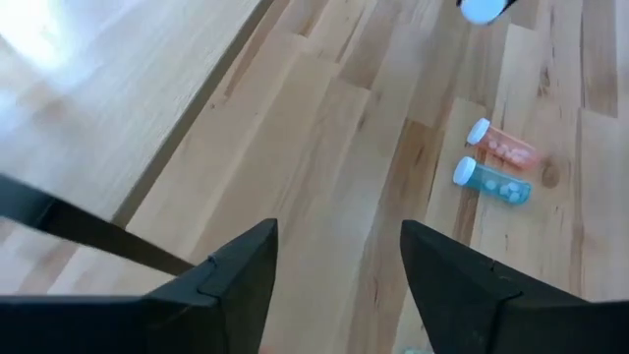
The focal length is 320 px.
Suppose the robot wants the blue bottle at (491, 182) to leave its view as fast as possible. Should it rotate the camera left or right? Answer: Left.
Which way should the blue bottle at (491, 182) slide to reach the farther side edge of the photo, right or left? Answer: Left.
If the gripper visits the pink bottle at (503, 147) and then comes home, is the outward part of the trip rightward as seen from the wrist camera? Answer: Yes.
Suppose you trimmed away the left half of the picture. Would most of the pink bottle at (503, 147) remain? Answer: Yes.
